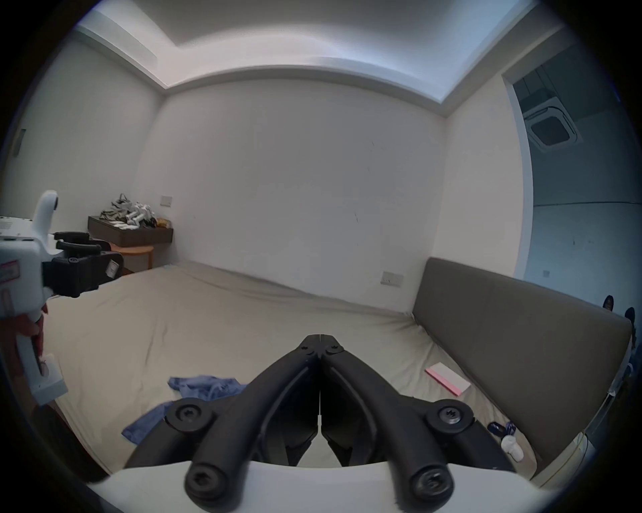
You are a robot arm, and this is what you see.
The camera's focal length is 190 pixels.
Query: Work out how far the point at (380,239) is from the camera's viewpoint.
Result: 139.5 cm
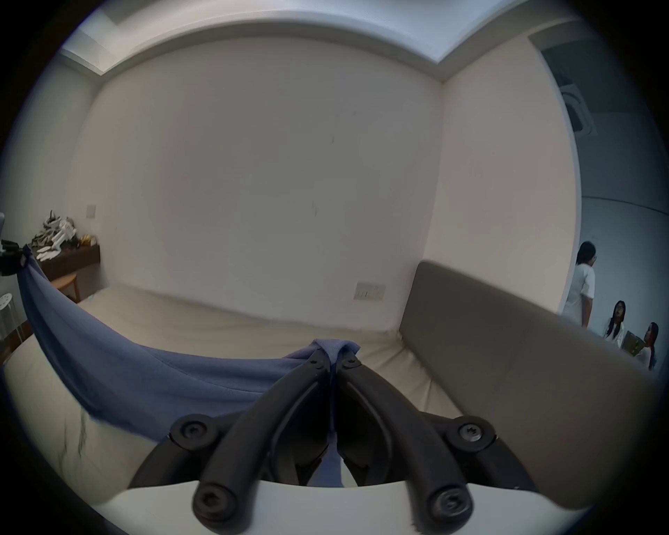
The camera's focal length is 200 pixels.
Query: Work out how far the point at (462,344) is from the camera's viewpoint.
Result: 64.5 cm
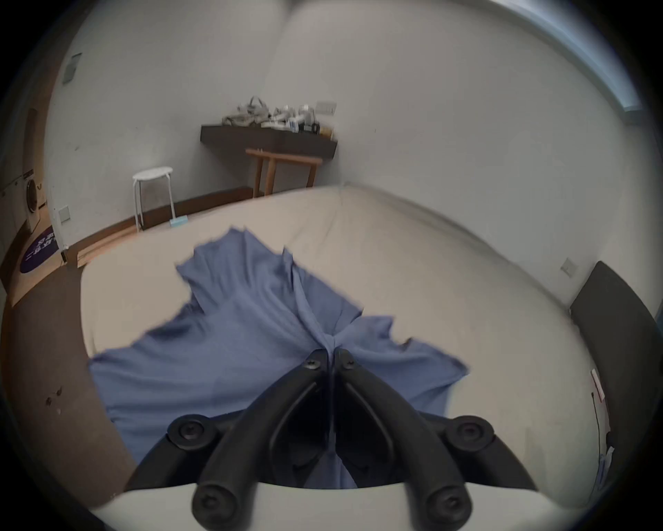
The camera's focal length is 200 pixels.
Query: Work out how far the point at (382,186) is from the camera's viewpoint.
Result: 127.2 cm
